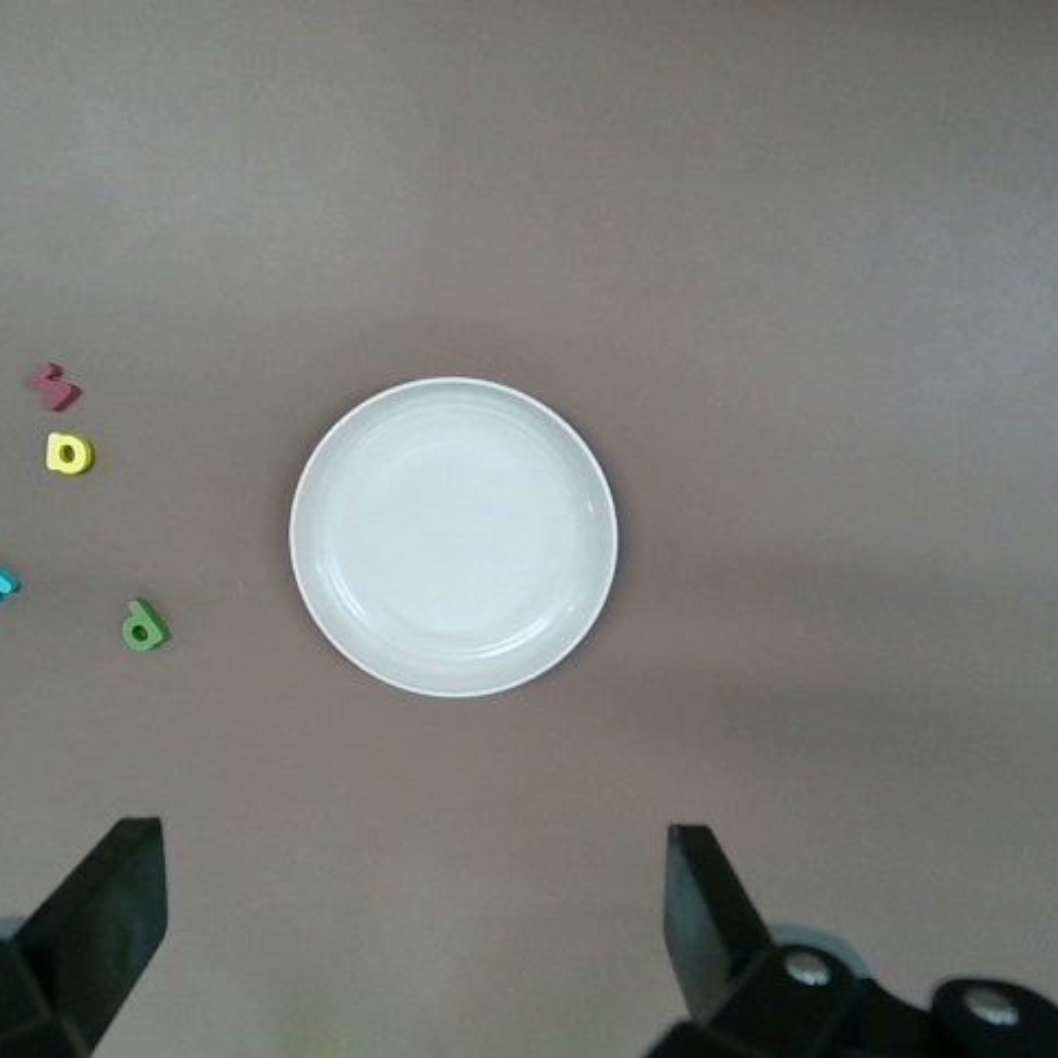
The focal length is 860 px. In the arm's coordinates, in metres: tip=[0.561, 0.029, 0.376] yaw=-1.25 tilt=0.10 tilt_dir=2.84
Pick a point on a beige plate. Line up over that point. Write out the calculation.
Beige plate: pixel (452, 536)
Spot straight below the gripper: (490, 510)
Error right in the picture ≈ -0.023 m
Error up in the picture ≈ -0.016 m
Picture right, in the arm's axes = (cos(yaw), sin(yaw)) = (cos(-1.25), sin(-1.25)) = (0.315, -0.949)
Picture up, in the arm's axes = (-sin(yaw), cos(yaw)) = (0.949, 0.315)
Move = error right × picture right + error up × picture up = -0.023 × (0.315, -0.949) + (-0.016) × (0.949, 0.315) = (-0.022, 0.017) m
Target = tip + move = (0.561, 0.029) + (-0.022, 0.017) = (0.539, 0.046) m
Distance to move = √((-0.022)² + 0.017²) = 0.028 m
Lined up already (within 0.02 m)? 0.028 ≥ 0.02, so no
